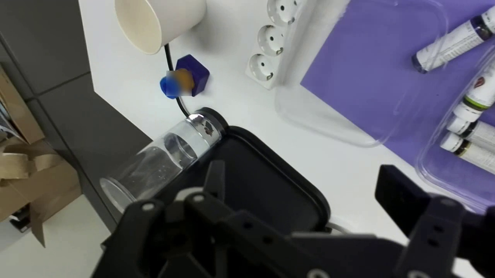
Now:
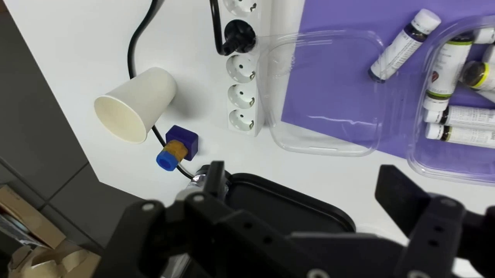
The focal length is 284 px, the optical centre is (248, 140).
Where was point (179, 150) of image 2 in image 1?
[185, 80]
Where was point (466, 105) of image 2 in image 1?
[493, 126]
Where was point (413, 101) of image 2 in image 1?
[446, 103]
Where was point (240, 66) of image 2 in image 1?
[282, 8]
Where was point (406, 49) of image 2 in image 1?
[463, 42]
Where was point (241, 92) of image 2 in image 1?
[271, 38]
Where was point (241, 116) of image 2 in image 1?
[262, 64]
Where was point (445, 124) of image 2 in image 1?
[466, 138]
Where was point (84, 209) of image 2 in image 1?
[71, 117]
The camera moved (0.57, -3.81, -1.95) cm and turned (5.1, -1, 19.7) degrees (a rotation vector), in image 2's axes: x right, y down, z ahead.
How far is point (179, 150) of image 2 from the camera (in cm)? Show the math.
In image 1: (185, 80)
Lens distortion: small
Without the rotation = (185, 80) rotated by (-5.1, 1, -19.7) degrees = (179, 129)
Disparity in y = 129 - 150 = -21 px
Pixels from centre = 129 - 140 = -11 px
Depth = (focal length * move down - pixels from centre * move ahead) / disparity = (284 * (-3.81) - (-11) * (-1.95)) / (-21) = (-1082.04 - 21.45) / (-21) = -1103.49 / (-21) = 52.5 cm
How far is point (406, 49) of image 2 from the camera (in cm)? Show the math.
In image 1: (463, 42)
Lens distortion: small
Without the rotation = (463, 42) rotated by (-5.1, 1, -19.7) degrees = (422, 3)
Disparity in y = 3 - 49 = -46 px
Pixels from centre = 3 - 140 = -137 px
Depth = (focal length * move down - pixels from centre * move ahead) / disparity = (284 * (-3.81) - (-137) * (-1.95)) / (-46) = (-1082.04 - 267.15) / (-46) = -1349.19 / (-46) = 29.3 cm
